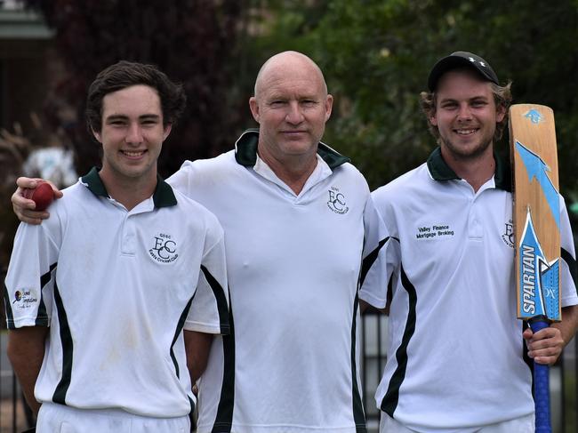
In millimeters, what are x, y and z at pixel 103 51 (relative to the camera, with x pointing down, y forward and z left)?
(-1669, 17053, 1870)

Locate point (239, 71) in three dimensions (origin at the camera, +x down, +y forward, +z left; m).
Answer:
(-2.48, 28.96, 0.85)

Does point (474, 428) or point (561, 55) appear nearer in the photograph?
point (474, 428)

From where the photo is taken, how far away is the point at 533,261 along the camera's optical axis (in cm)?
656

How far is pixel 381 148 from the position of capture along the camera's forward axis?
13.2 m

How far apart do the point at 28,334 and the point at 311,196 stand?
4.29ft

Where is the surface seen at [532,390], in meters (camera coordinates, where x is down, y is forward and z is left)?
(0.68, 6.63, -0.95)

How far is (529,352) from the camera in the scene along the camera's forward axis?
645cm

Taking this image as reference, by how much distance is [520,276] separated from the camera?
6492mm

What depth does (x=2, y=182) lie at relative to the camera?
19.3m

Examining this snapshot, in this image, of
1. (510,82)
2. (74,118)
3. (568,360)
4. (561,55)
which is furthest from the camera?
(74,118)

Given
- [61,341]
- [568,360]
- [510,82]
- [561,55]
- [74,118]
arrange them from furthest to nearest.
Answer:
[74,118] > [568,360] > [561,55] > [510,82] > [61,341]

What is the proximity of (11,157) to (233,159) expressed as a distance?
13.3 metres

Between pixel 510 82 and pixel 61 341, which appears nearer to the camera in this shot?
pixel 61 341

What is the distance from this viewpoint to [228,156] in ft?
22.6

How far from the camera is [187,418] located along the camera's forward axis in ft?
20.1

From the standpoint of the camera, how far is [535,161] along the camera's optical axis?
6904 mm

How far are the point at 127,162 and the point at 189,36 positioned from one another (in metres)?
11.3

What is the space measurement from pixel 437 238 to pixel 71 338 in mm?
1576

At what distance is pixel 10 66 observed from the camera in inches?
1395

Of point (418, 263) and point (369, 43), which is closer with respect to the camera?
point (418, 263)

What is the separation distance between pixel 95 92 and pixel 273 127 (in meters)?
0.78

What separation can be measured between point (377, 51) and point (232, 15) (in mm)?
5296
